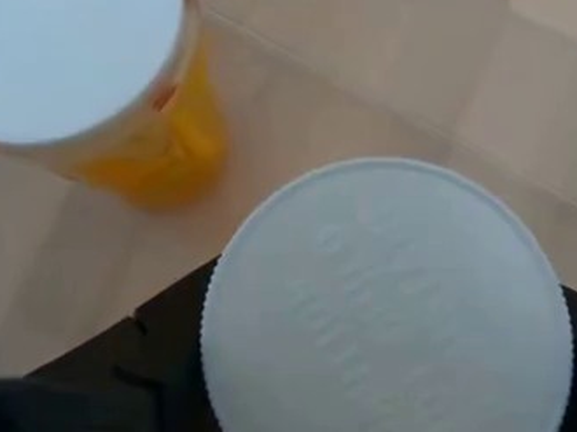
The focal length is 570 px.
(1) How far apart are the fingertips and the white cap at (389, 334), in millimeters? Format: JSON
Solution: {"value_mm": 37}
